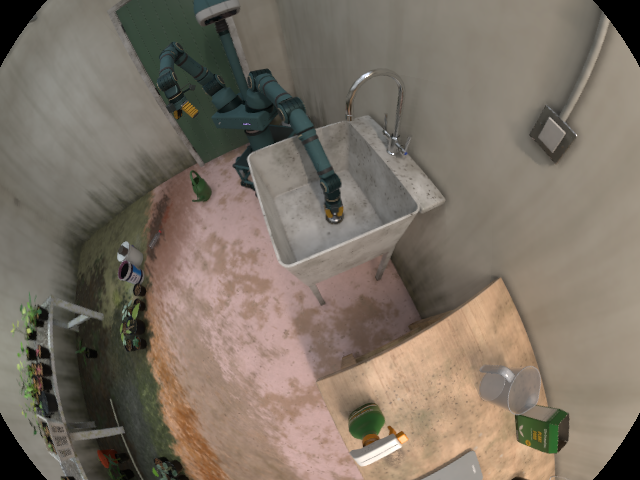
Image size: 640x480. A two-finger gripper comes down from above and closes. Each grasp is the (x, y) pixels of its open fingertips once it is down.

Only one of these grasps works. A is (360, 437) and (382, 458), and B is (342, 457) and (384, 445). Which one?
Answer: A

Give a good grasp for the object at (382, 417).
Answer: [[350, 439], [367, 467]]

